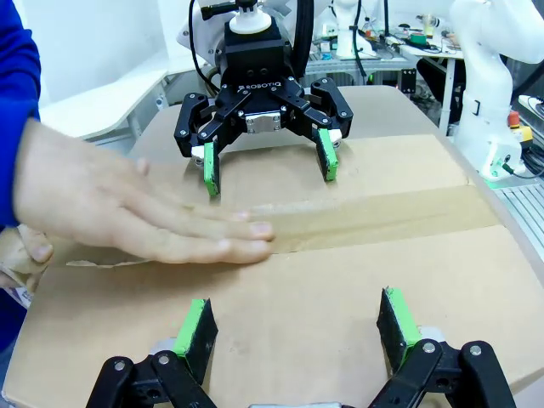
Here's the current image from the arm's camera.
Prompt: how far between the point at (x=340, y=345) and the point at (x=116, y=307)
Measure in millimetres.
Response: The real-world distance between the point at (x=340, y=345) and the point at (x=116, y=307) is approximately 124 millimeters.

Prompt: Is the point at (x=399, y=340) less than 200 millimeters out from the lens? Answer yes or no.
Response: yes

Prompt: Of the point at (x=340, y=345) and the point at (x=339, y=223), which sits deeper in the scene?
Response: Comparing the point at (x=339, y=223) and the point at (x=340, y=345), the more distant object is the point at (x=339, y=223).

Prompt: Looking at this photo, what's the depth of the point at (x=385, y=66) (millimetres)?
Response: In camera coordinates, the point at (x=385, y=66) has a depth of 1398 millimeters.

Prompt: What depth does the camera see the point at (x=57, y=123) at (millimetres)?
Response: The point at (x=57, y=123) lies at roughly 845 millimeters from the camera.

